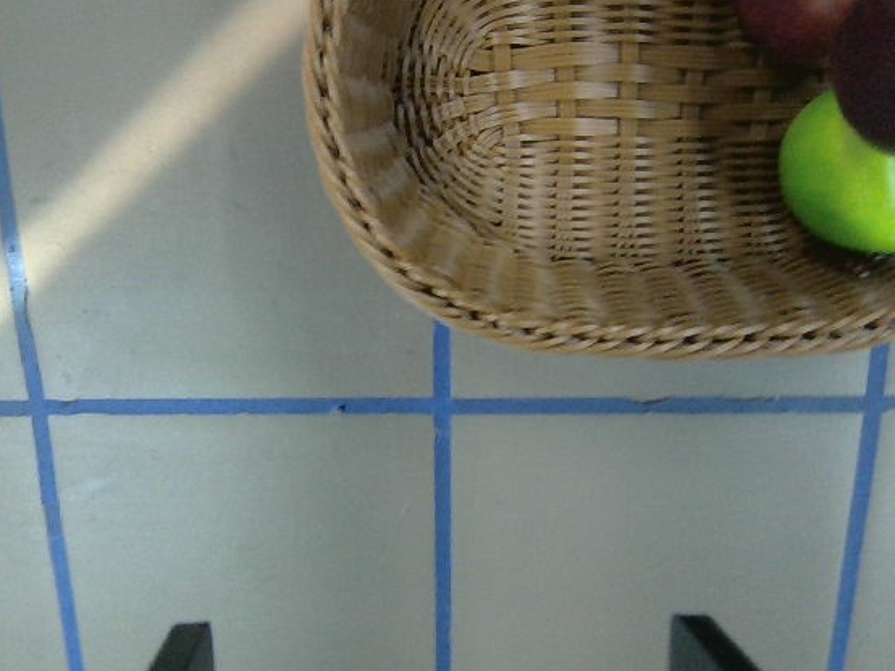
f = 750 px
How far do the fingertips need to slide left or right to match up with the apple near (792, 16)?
16.2 centimetres right, roughly.
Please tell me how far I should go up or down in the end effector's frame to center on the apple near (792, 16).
It's 18.7 centimetres up in the gripper's frame.
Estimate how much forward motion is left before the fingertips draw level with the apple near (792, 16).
Around 17.9 centimetres to go.
